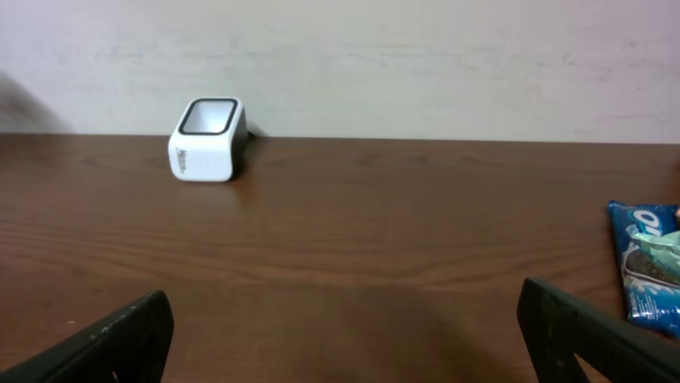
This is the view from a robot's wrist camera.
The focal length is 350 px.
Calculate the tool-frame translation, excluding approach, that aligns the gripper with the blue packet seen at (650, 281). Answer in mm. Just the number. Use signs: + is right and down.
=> [268, 121]
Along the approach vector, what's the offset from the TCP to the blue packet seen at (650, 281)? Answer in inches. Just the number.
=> 6.5
